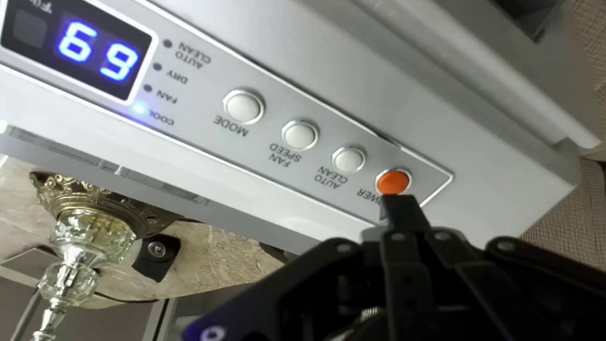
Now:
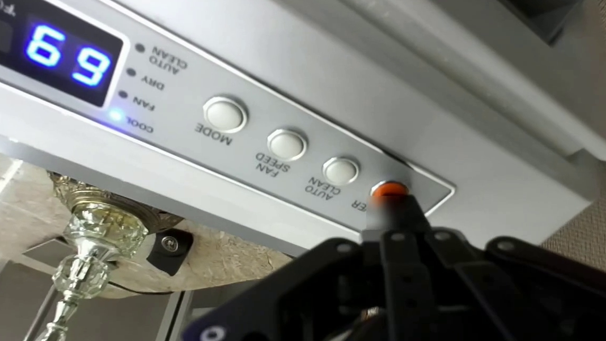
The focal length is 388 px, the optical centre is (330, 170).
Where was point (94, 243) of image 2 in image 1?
[81, 249]
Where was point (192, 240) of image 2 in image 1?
[179, 245]
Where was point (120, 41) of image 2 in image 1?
[149, 37]
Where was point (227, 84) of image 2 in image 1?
[246, 78]
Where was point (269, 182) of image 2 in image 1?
[280, 172]
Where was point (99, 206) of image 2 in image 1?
[85, 212]
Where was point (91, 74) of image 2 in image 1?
[118, 69]
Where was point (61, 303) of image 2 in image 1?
[48, 311]
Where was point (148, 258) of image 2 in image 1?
[133, 265]
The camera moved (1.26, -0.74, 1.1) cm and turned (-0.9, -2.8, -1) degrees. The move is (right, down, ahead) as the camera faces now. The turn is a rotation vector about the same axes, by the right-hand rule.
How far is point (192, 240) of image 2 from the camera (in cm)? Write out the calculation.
In image 1: (179, 245)
Lens distortion: small
With the camera's turn undone = (179, 245) rotated by (0.9, 2.8, 1) degrees = (200, 235)
Parallax in x = 200 - 192 = 8 px, too small to triangulate
Depth by eye ~ 80.7 cm
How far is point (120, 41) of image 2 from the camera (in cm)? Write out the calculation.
In image 1: (149, 37)
Lens distortion: small
With the camera's turn undone = (149, 37) rotated by (0.9, 2.8, 1) degrees = (173, 30)
Parallax in x = 173 - 120 = 53 px
Pixels from centre = 173 - 330 = -157 px
Depth = (focal length * move right - pixels from centre * move ahead) / parallax = (388 * 1.26 - (-157) * 1.1) / 53 = (488.88 - (-172.7)) / 53 = 661.58 / 53 = 12.5 cm
